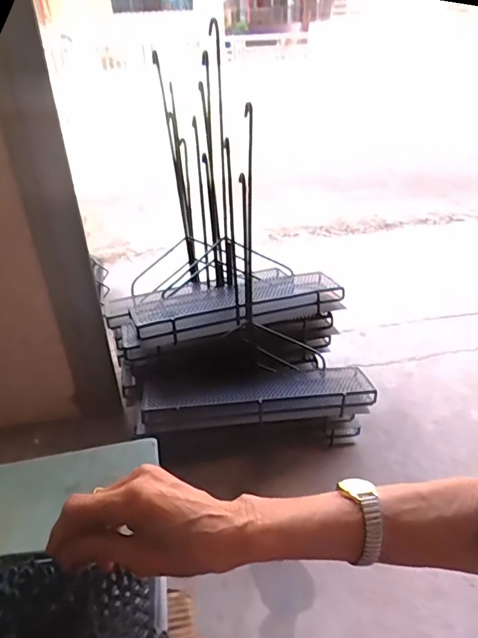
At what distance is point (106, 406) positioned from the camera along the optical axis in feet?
5.131

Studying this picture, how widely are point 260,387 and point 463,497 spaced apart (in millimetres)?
932

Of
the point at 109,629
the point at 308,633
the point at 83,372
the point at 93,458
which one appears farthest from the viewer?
the point at 83,372

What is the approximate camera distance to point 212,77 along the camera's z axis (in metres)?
1.261

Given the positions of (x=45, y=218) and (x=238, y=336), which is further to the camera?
(x=238, y=336)

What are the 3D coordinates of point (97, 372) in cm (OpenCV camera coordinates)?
(-45.7, 17.4, 151.2)

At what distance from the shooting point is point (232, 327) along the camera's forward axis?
1336mm

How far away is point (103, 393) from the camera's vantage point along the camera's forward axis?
5.057 feet

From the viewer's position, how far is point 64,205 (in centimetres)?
121.8

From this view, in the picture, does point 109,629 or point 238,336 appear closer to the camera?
point 109,629

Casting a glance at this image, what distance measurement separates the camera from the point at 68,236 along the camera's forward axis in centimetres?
127.2

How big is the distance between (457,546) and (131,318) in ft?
3.725

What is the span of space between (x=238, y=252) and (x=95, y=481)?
963 mm

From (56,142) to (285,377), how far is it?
34.07 inches

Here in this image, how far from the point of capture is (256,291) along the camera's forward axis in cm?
151.6

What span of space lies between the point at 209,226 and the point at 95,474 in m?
1.071

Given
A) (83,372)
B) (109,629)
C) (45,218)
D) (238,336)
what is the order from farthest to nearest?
(83,372)
(238,336)
(45,218)
(109,629)

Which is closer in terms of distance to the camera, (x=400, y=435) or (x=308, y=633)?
(x=308, y=633)

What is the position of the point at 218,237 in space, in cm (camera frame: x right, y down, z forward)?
(-6.4, -26.0, 149.5)

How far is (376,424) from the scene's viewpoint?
1.510m

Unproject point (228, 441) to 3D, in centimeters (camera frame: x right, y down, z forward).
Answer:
(-3.0, 34.8, 133.1)

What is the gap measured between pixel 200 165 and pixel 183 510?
1.230 m

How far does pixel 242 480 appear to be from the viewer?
1348 mm
